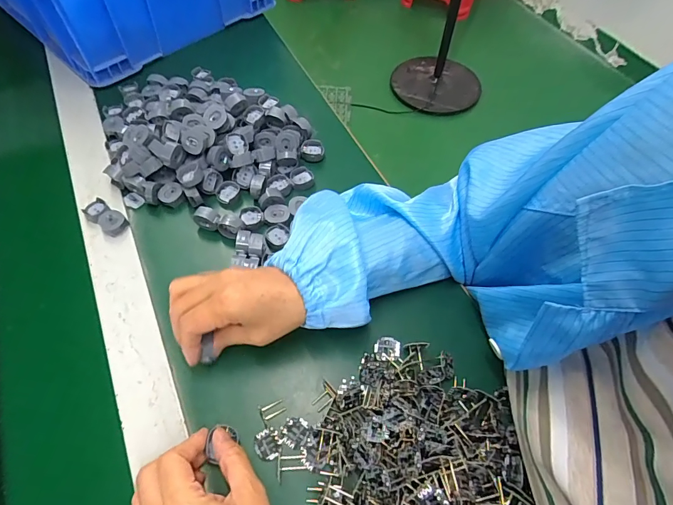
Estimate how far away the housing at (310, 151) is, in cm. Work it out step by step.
Edge pixels: (299, 151), (324, 151)
Actual size ~ 3.2 cm
Size in pixels = 324 - 299 = 25 px
Focal length ~ 390 px
Distance from the camera = focal length * actual size / size in pixels = 390 * 3.2 / 25 = 49.9 cm
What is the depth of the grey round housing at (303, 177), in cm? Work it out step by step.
Edge pixels: (289, 177), (314, 177)
Actual size ~ 3.1 cm
Size in pixels = 314 - 289 = 25 px
Distance from the camera = focal length * actual size / size in pixels = 390 * 3.1 / 25 = 48.4 cm
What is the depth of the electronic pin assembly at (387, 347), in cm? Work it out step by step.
Edge pixels: (373, 348), (401, 348)
Actual size ~ 2.6 cm
Size in pixels = 401 - 373 = 28 px
Distance from the camera = focal length * actual size / size in pixels = 390 * 2.6 / 28 = 36.2 cm
